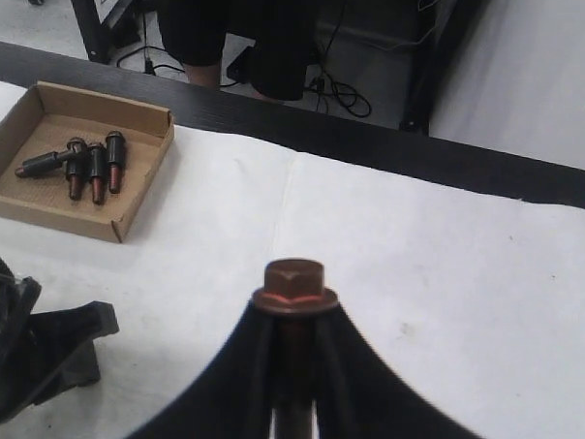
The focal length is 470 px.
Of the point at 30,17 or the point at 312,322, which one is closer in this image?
the point at 312,322

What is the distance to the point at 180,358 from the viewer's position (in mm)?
420

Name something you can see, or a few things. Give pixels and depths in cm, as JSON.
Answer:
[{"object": "bolt", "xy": [293, 285], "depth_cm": 11.2}]

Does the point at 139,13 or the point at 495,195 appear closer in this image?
the point at 495,195

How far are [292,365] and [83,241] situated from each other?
414mm

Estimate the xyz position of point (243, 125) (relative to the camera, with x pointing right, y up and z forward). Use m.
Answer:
(-0.060, 0.115, 0.576)

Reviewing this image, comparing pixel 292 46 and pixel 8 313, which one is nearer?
pixel 8 313

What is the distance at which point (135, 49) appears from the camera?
166.4cm

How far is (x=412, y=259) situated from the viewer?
0.498 metres

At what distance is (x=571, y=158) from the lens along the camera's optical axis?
662 mm

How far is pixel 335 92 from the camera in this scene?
1619 millimetres

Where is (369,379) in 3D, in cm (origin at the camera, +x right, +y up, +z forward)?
(1.3, -2.7, 8.1)

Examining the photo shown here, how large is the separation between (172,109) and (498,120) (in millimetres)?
697

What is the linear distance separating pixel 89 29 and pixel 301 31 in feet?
2.835

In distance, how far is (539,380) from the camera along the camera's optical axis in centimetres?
44.2

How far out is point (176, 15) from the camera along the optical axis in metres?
0.964

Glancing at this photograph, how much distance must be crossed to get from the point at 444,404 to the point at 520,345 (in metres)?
0.101

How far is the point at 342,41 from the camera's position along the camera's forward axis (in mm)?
1795
